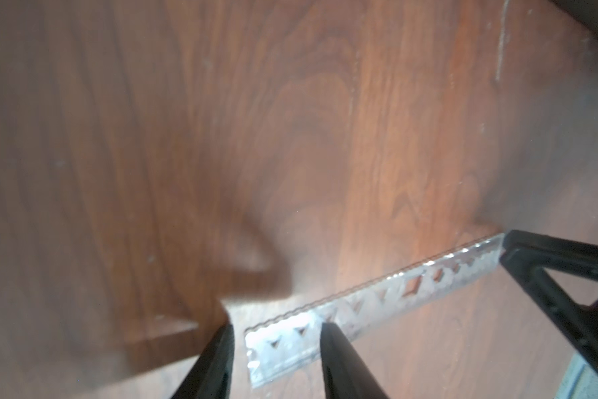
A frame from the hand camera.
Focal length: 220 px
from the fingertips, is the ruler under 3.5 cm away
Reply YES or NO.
YES
